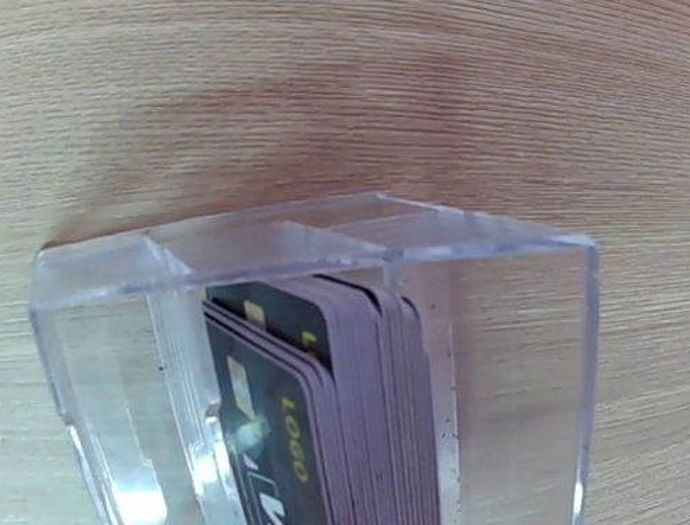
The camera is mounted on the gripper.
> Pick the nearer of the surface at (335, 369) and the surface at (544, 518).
The surface at (335, 369).
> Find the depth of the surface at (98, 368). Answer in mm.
~144 millimeters.
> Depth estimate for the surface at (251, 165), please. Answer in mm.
~142 millimeters.
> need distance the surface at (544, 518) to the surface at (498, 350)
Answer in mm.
~69 millimeters.
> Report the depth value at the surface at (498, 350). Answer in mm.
~162 millimeters.
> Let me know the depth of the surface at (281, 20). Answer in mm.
~135 millimeters.
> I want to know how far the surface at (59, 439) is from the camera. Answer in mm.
~148 millimeters.
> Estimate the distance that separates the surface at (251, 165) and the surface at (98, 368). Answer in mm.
~66 millimeters.
